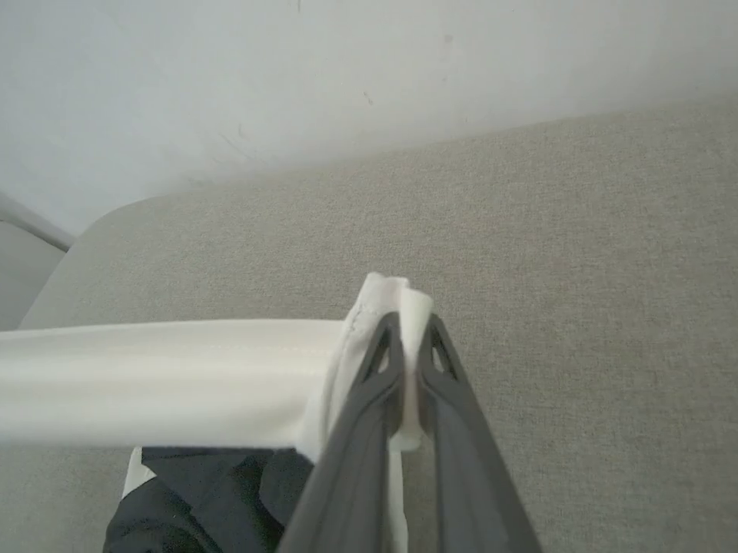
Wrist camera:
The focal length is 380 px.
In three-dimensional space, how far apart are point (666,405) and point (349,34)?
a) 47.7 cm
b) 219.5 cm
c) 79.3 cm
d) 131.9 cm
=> a
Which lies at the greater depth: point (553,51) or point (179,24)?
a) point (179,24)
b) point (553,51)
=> a
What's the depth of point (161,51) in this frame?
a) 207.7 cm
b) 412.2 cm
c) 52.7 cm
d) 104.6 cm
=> c
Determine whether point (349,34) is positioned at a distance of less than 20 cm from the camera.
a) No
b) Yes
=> a
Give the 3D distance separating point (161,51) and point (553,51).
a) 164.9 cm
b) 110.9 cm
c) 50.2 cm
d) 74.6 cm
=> c
